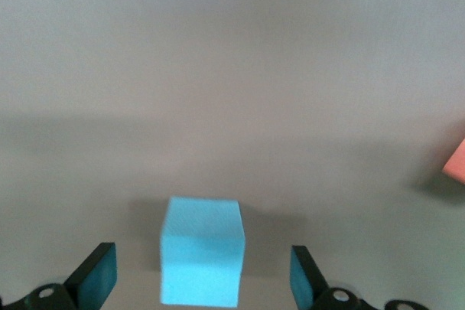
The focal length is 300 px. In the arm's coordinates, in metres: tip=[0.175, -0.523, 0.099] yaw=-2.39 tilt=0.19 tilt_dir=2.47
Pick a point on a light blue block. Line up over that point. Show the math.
Light blue block: at (203, 251)
Spot straight below the gripper: (207, 185)
Error right in the image: about -0.003 m
Error up in the image: about -0.021 m
Image right, in the arm's axes = (cos(yaw), sin(yaw)) = (cos(-2.39), sin(-2.39)) = (-0.731, -0.683)
Image up, in the arm's axes = (-sin(yaw), cos(yaw)) = (0.683, -0.731)
Move = error right * image right + error up * image up = -0.003 * (-0.731, -0.683) + (-0.021) * (0.683, -0.731) = (-0.012, 0.017) m
Goal = tip + move = (0.175, -0.523) + (-0.012, 0.017) = (0.163, -0.506) m
Distance to move = sqrt((-0.012)^2 + 0.017^2) = 0.021 m
Already lined up (within 0.02 m)? 0.021 >= 0.02, so no
